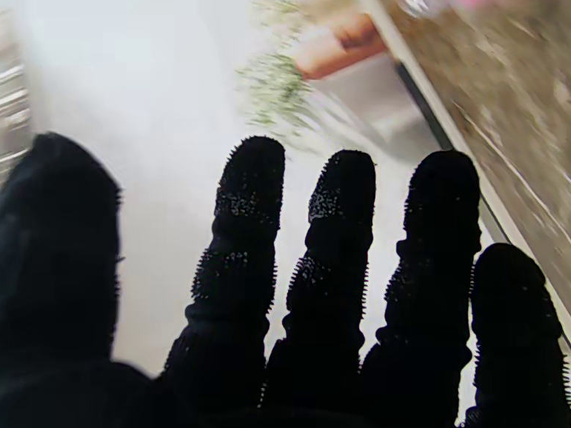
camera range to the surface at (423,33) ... 50.2 cm
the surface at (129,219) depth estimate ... 68.3 cm
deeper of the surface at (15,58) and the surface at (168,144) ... the surface at (15,58)
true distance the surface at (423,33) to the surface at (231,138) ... 34.5 cm
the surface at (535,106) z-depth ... 36.1 cm
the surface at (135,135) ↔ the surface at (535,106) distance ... 62.7 cm
